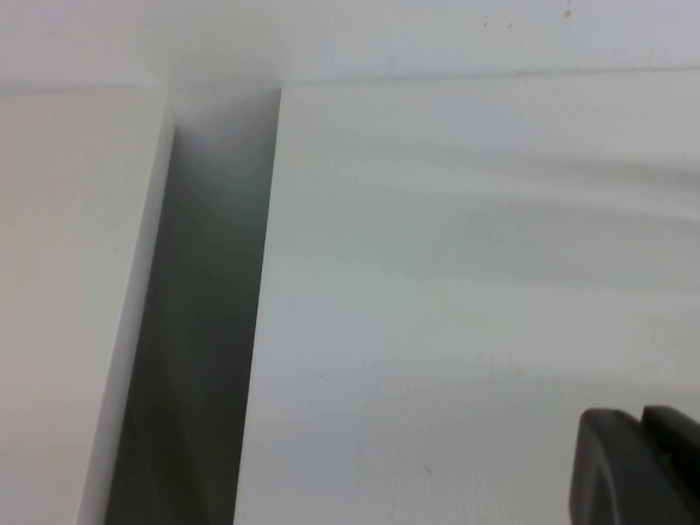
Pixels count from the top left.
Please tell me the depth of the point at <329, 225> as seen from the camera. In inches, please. 16.8 in.
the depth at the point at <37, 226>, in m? The point at <37, 226> sits about 0.430 m away.
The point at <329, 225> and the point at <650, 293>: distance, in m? About 0.179 m, straight-line.
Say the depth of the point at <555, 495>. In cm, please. I'd estimate 28.7 cm.
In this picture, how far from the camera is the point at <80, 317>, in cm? About 37.0 cm from the camera.
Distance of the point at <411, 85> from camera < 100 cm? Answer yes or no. yes
